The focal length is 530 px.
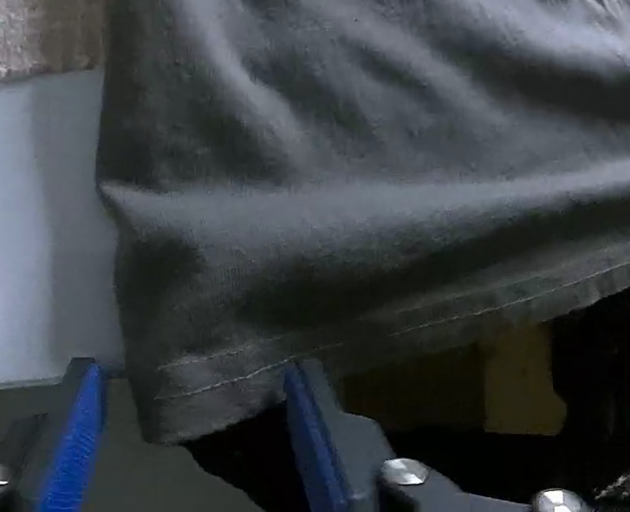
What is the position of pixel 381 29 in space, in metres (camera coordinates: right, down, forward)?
(0.021, -0.063, 0.139)

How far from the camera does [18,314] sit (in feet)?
0.401

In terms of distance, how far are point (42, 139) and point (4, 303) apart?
4.6 cm

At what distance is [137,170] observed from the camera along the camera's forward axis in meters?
0.115

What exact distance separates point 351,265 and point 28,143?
91mm

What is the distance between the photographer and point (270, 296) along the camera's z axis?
0.387ft

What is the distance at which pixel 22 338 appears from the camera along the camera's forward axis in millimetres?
122

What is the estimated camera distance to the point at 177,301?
0.112 metres

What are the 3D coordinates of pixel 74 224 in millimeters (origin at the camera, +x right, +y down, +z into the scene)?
(-63, -8, 130)

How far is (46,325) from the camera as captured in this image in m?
0.125

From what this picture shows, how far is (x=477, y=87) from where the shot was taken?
14.9cm

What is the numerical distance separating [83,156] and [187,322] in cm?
5.8

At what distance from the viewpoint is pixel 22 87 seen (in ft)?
0.414

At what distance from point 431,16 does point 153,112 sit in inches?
3.45

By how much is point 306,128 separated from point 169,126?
3.4 cm

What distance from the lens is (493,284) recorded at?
0.142m

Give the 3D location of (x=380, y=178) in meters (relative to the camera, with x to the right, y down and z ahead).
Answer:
(0.017, -0.019, 0.135)

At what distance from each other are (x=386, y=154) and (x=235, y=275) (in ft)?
0.171
